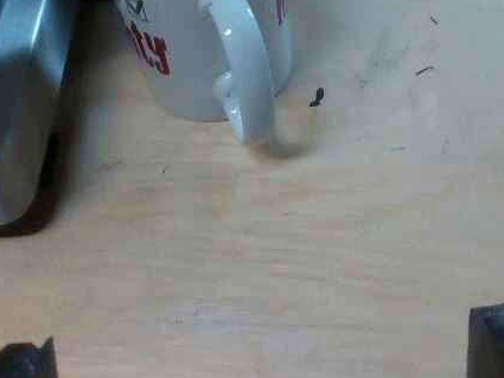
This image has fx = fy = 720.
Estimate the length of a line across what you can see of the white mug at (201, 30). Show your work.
Real size: about 8.0 cm
Edge pixels: (127, 30), (291, 30)
Apparent size = 291 - 127 = 164 px
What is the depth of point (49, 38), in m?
0.363
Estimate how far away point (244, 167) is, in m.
0.353
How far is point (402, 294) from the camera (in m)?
0.303
